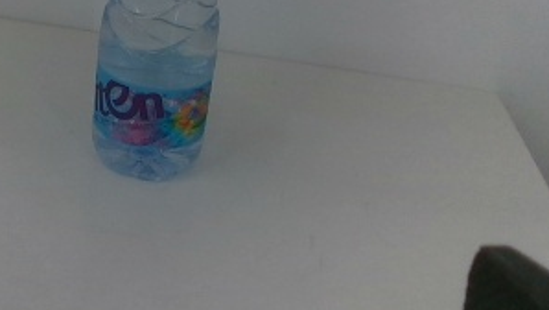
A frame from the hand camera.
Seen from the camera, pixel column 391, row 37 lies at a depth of 649mm.
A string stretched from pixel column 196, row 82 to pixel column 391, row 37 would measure 249mm.
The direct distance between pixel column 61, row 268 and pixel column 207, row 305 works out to 71mm.
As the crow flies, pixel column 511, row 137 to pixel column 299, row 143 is 166mm.
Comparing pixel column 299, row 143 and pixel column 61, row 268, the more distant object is pixel column 299, row 143.
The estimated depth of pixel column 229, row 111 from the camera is 566mm.
